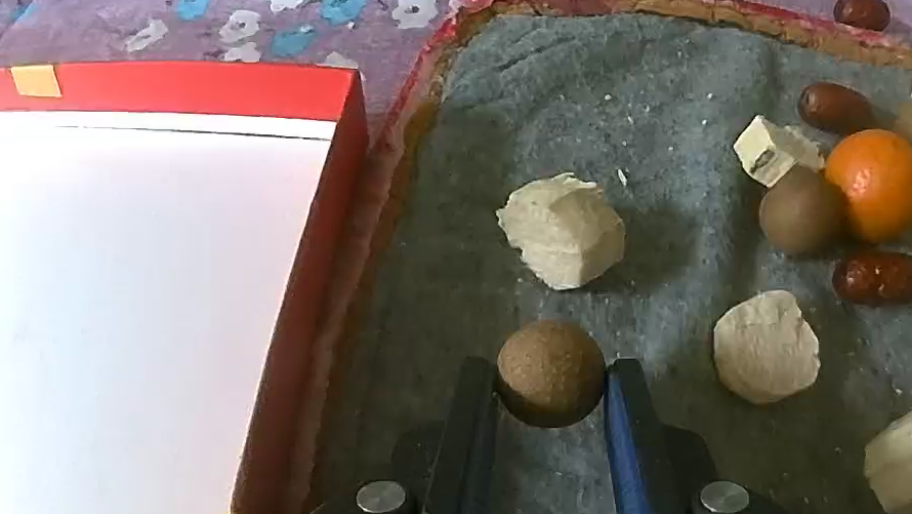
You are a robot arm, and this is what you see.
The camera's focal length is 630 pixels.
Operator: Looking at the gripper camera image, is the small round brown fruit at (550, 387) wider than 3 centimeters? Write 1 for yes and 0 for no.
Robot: 0
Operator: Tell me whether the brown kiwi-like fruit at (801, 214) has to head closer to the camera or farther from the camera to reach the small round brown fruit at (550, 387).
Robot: closer
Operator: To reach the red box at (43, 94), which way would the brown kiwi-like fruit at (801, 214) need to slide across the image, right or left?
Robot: left
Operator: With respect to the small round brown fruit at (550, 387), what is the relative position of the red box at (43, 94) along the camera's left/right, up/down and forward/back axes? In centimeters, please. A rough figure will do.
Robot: 18 centimeters left; 8 centimeters up; 6 centimeters forward
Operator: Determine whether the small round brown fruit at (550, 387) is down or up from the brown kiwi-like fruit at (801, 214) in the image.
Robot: down
